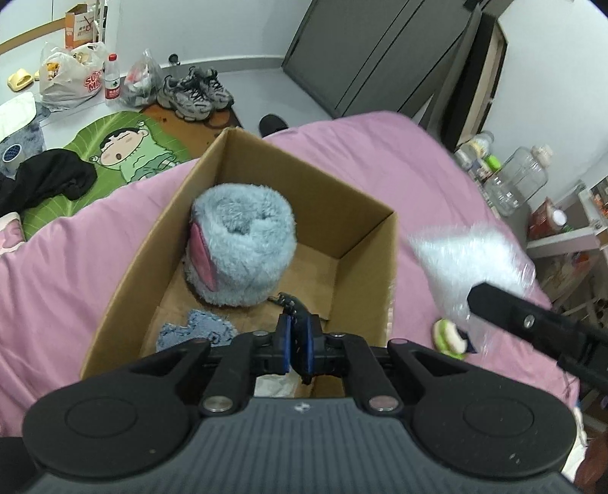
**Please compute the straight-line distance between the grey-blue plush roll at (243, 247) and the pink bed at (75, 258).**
approximately 6.1 in

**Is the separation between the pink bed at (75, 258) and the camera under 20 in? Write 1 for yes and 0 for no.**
1

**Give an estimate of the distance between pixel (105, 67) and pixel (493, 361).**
approximately 53.7 in

